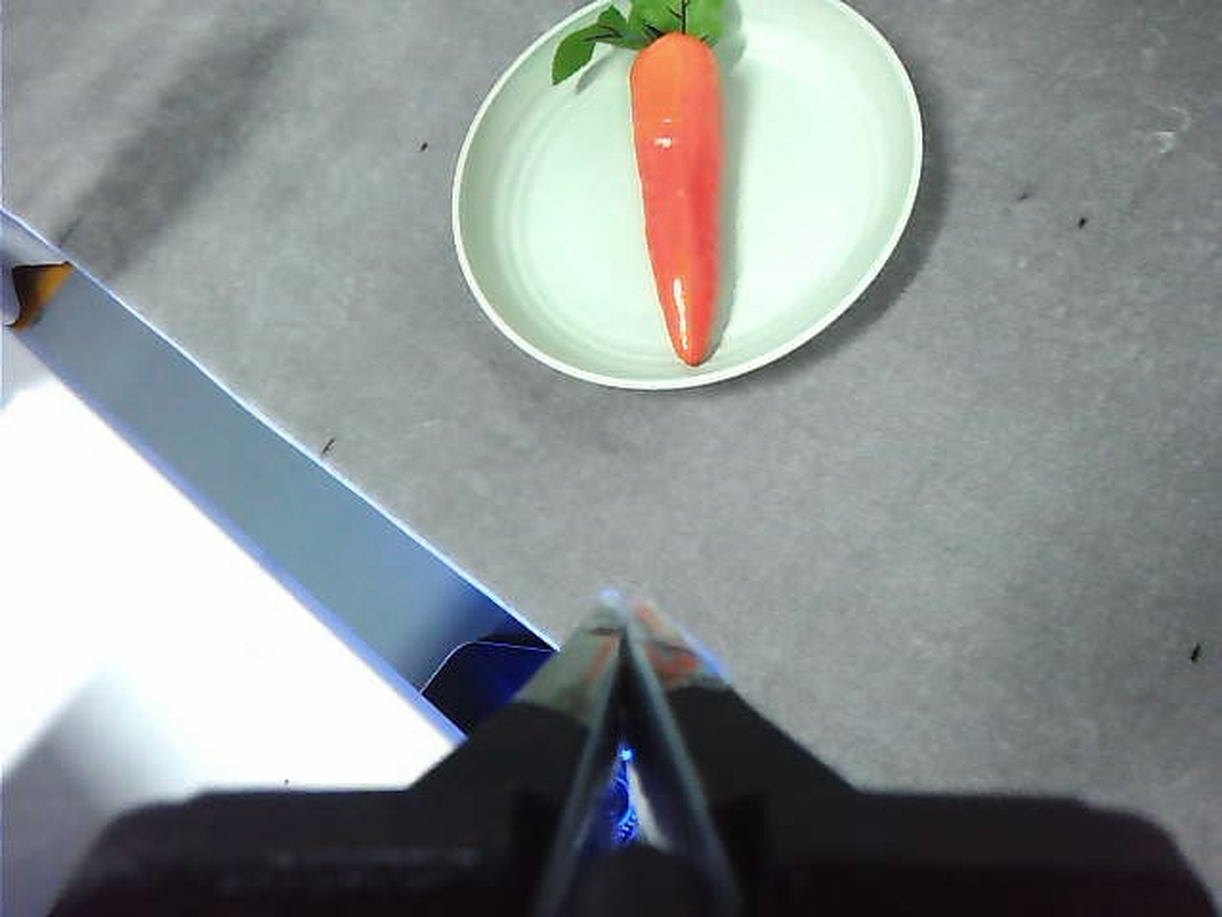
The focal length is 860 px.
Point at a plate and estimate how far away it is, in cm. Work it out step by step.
Position in the image: (821, 180)
Edge pixels: (453, 198), (915, 192)
Apparent span = sqrt((915 - 453)^2 + (198 - 192)^2) = 462 px
Actual span ≈ 19.7 cm
Depth = focal length * actual span / apparent span = 860 * 19.7 / 462 = 36.7 cm
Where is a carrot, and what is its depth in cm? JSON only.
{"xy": [676, 85], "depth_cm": 36.2}
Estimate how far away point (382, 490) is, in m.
0.379
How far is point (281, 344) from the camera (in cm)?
41.6
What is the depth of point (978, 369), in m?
0.331
